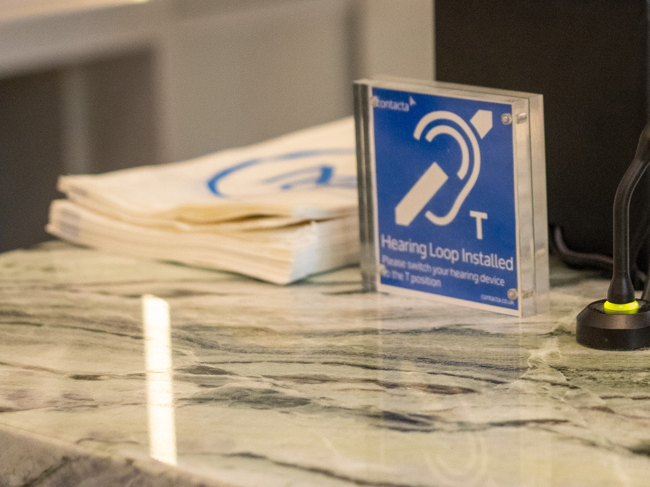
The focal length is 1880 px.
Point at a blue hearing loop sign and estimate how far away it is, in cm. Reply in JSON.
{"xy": [451, 193], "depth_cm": 107.1}
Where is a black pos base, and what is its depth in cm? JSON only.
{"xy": [627, 82], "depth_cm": 107.8}
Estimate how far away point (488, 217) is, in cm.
105.5
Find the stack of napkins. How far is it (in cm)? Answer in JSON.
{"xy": [227, 206], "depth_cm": 117.2}
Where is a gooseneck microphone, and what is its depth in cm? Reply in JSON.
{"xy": [620, 299], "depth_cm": 101.9}
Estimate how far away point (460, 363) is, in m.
0.999
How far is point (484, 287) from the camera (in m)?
1.069
